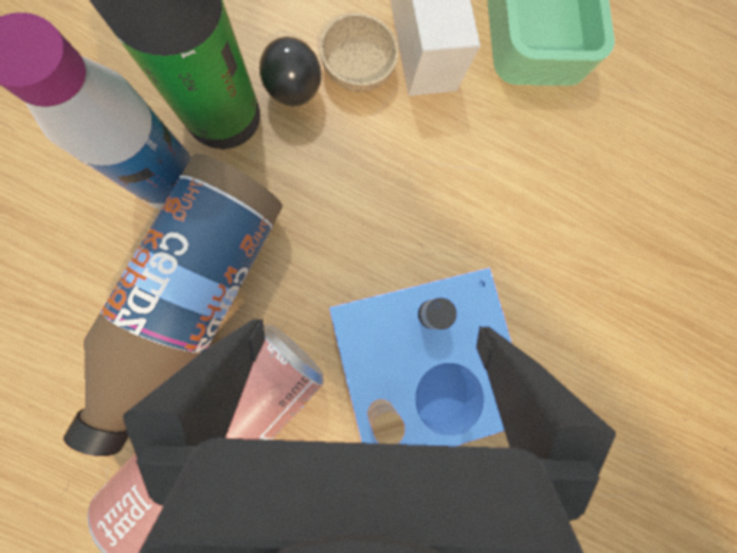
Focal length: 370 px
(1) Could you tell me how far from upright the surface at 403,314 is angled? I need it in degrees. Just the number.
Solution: 90
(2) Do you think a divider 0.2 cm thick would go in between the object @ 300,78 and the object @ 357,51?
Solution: Yes
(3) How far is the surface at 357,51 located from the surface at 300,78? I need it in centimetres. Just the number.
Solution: 7.0
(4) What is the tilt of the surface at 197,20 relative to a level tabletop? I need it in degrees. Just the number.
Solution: 90
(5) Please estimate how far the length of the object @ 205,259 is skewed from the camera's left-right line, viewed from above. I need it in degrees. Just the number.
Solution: 65
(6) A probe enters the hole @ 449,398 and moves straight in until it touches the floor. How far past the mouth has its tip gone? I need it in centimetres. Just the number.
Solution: 3.1
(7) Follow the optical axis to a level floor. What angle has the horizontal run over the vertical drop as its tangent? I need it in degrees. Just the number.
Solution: 9
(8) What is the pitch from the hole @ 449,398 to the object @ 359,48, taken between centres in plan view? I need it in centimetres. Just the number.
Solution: 24.9
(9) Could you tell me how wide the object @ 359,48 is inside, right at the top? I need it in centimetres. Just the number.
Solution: 5.3
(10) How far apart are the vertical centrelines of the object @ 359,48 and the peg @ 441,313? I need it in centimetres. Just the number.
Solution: 19.7
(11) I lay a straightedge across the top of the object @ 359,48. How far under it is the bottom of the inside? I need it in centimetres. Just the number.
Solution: 1.5
